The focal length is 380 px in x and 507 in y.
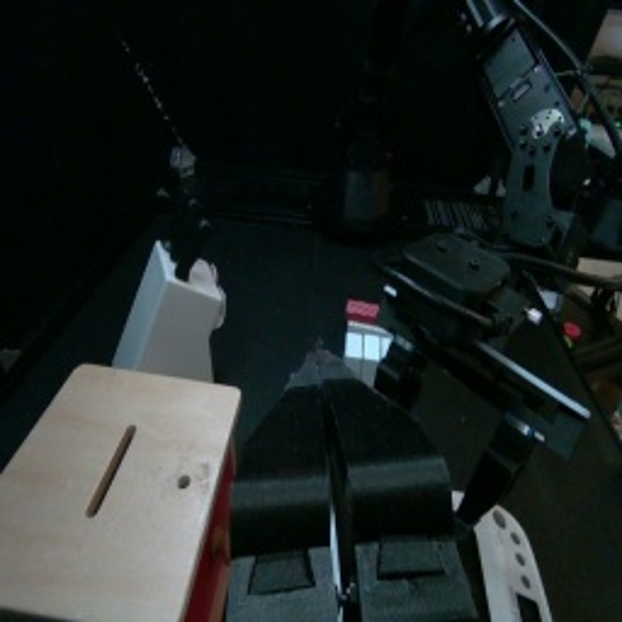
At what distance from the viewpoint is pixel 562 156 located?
33.8 centimetres

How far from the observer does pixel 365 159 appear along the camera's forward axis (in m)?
0.690
